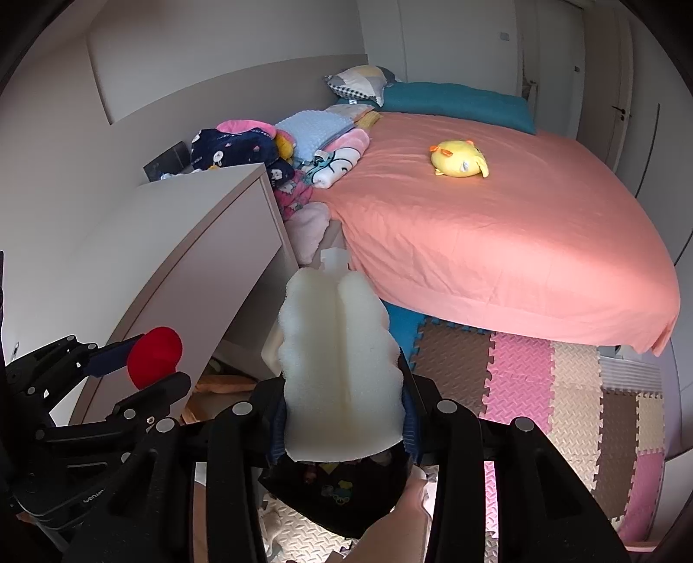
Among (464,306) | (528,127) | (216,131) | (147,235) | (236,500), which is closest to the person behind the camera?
(236,500)

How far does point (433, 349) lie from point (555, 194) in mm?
772

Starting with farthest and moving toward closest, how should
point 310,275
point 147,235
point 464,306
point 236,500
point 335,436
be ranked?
point 464,306, point 147,235, point 310,275, point 335,436, point 236,500

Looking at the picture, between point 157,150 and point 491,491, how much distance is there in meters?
1.456

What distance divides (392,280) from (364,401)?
81.6 cm

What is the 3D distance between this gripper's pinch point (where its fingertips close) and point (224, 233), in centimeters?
31.5

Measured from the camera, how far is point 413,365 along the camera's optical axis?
900 mm

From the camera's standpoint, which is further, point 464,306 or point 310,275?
point 464,306

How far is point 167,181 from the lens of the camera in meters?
0.472

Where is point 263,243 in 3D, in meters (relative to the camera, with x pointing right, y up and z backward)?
(-0.149, 0.086, -0.456)

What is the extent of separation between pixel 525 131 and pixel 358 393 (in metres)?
1.955

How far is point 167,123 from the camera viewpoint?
1.846 feet

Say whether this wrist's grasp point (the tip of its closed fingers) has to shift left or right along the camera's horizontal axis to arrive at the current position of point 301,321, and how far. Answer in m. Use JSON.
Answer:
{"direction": "left", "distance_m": 0.019}

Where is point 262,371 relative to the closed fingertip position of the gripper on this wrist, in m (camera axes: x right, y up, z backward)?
(-0.212, -0.165, -0.493)

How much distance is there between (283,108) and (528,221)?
1.194 meters

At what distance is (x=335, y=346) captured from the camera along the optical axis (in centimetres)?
9.9

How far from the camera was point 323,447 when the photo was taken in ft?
0.253

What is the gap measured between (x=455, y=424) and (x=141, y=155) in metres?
0.887

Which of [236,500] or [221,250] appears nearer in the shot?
[236,500]

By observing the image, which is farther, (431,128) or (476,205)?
(431,128)

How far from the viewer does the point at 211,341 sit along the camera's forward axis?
0.367m

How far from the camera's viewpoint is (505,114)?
1.229 metres

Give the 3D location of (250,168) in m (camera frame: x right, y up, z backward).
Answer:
(-0.162, 0.207, -0.395)

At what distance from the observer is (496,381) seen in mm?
795

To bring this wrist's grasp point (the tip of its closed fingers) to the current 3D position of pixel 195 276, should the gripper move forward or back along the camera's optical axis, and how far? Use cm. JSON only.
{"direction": "forward", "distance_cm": 18.8}

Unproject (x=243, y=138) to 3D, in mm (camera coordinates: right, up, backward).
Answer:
(-278, 412, -596)

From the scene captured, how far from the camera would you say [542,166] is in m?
0.874
